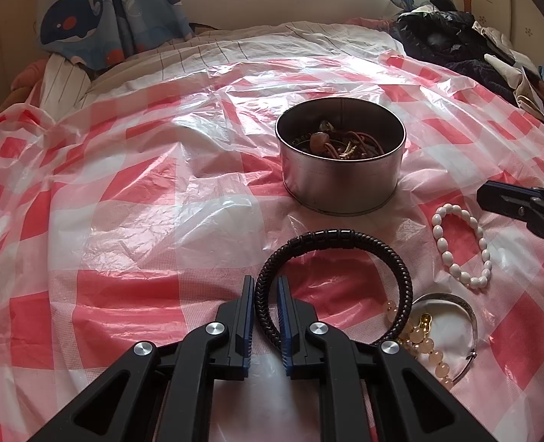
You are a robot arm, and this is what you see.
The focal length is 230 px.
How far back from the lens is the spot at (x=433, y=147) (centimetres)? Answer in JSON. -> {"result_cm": 18.6}
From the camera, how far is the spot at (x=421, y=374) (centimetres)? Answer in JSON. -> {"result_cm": 5.0}
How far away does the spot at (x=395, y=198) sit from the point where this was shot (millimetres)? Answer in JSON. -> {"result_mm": 160}
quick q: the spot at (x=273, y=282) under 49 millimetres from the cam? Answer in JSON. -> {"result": false}
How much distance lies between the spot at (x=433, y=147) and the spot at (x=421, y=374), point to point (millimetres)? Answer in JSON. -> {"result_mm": 215}
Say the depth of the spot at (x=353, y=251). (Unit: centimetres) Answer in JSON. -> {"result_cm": 13.2}
